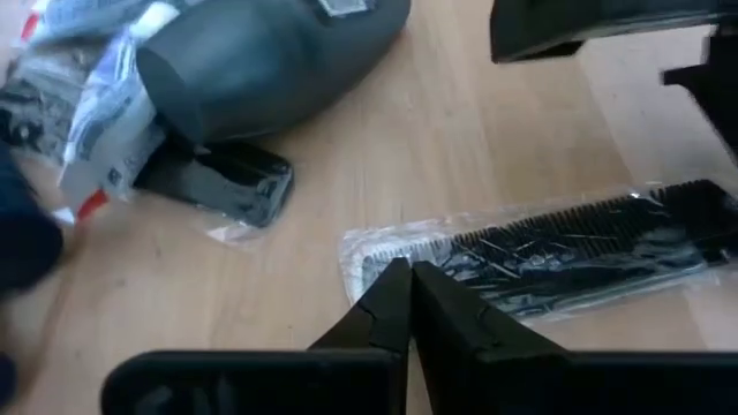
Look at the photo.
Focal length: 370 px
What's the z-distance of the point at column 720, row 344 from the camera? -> 9.7 centimeters
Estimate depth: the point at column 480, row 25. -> 14.6 centimeters
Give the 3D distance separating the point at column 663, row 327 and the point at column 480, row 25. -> 11.8 centimeters
